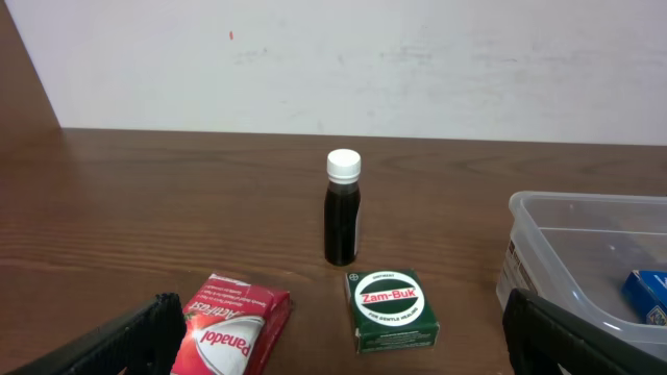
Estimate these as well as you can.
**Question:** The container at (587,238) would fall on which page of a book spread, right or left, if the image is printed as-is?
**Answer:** right

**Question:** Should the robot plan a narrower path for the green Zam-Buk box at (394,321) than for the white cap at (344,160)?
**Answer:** no

